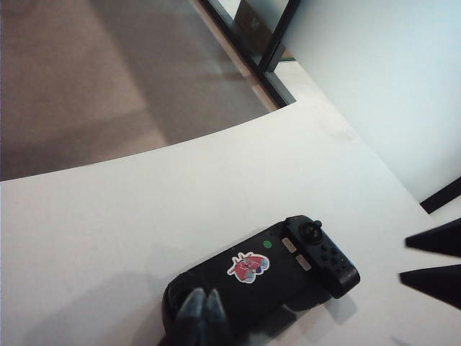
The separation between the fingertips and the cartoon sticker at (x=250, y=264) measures 28 centimeters.
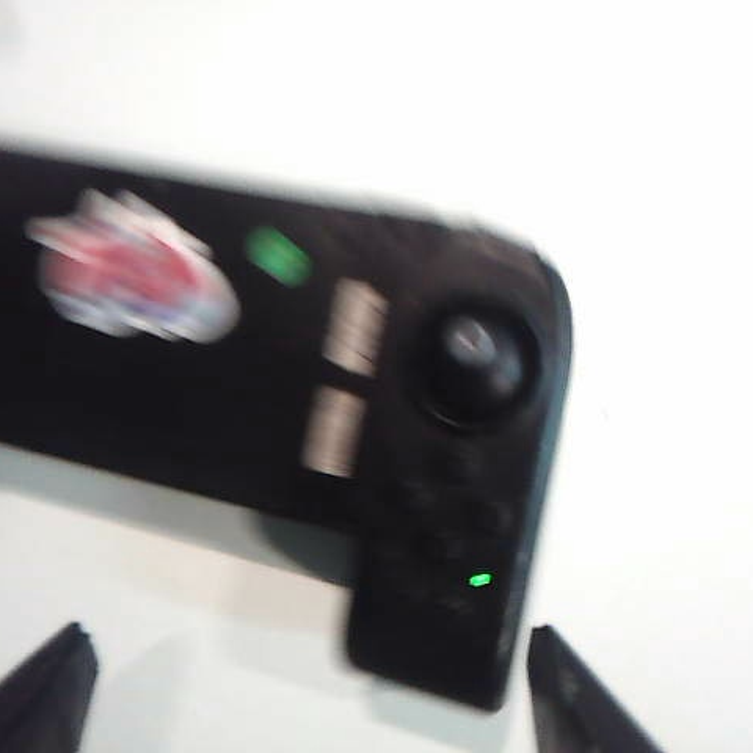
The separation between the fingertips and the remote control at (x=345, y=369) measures 9 centimeters.
